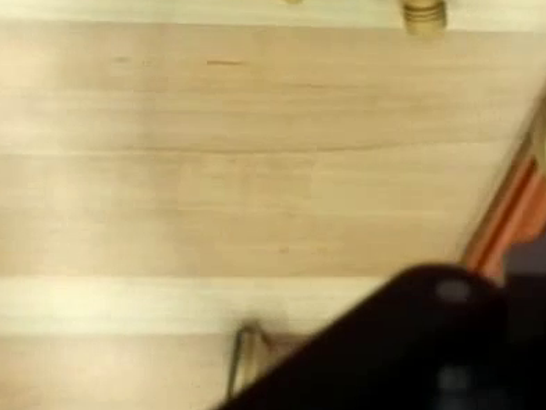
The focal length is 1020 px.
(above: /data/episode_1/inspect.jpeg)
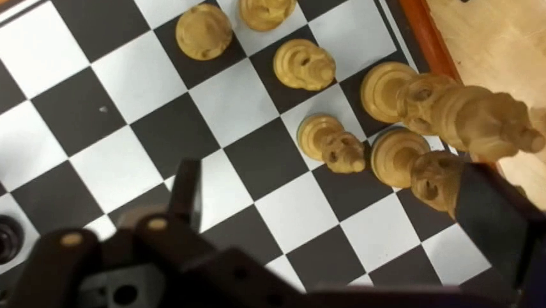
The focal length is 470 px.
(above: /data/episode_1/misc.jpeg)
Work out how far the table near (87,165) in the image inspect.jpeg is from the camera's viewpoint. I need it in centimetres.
41.0 centimetres

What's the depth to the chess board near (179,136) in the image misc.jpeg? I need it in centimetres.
27.1 centimetres

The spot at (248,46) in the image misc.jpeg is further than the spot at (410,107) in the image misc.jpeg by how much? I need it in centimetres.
3.9 centimetres

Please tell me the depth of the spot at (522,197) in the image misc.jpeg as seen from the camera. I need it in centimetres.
13.7 centimetres

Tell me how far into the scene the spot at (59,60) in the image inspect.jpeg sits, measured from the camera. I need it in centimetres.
39.3 centimetres

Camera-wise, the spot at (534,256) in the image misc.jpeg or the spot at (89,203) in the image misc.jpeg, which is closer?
the spot at (534,256) in the image misc.jpeg

